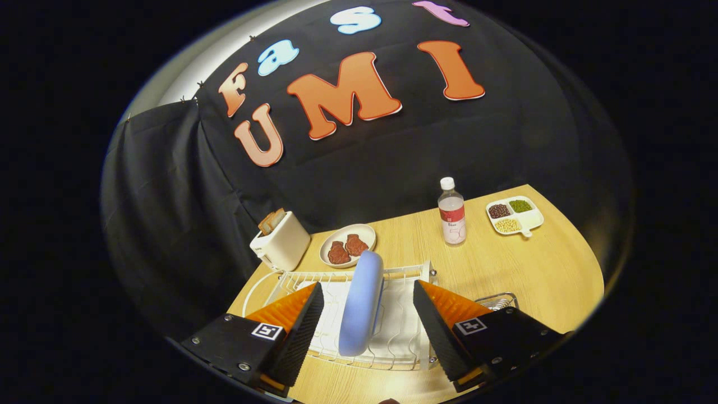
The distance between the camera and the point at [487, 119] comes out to 429 mm.
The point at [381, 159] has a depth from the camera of 603 mm.
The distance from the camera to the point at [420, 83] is 419 mm.
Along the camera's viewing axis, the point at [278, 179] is 746 mm out.
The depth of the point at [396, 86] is 442 mm.
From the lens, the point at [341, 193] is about 720 mm away.
